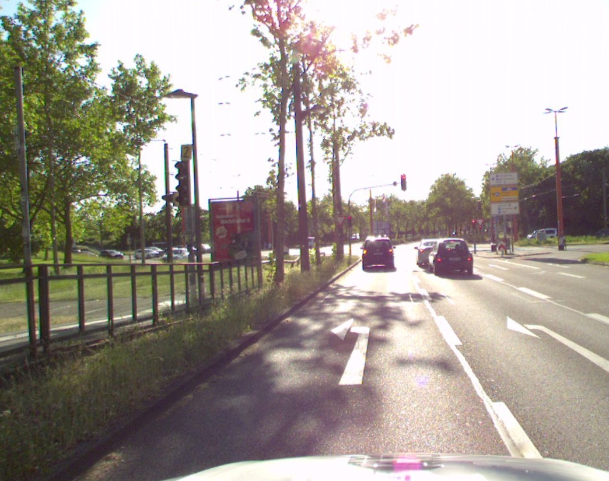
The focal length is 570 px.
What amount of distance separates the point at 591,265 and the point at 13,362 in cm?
2592

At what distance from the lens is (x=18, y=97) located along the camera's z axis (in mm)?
6424

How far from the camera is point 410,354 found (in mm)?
7348

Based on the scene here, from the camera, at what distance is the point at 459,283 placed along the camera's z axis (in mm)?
18474

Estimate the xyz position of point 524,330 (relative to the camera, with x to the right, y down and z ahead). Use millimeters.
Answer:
(3650, 1471, 8914)

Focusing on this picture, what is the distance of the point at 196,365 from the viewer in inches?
262

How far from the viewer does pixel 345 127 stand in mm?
33470

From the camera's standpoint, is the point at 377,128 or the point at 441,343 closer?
the point at 441,343

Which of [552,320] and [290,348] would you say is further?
[552,320]

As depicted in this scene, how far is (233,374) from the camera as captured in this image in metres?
6.84

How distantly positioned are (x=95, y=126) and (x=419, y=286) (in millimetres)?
30026

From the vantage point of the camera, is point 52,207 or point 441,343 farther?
point 52,207

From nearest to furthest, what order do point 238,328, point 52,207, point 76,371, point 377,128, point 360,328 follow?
point 76,371 → point 238,328 → point 360,328 → point 52,207 → point 377,128

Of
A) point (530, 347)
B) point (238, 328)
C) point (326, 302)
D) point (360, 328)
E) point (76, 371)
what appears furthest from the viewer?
point (326, 302)

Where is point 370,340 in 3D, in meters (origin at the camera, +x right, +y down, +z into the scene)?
(1.04, 1.51, 8.57)

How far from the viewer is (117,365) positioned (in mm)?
5626

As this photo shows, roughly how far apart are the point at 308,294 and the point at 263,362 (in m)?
7.74

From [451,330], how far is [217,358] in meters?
4.08

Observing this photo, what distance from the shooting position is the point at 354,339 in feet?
28.8

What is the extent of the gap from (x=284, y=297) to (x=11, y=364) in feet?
22.3

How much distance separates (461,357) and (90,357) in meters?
4.35

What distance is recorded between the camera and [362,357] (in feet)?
24.6

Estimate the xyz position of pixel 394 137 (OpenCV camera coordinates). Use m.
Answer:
(5.38, -5.96, 32.72)
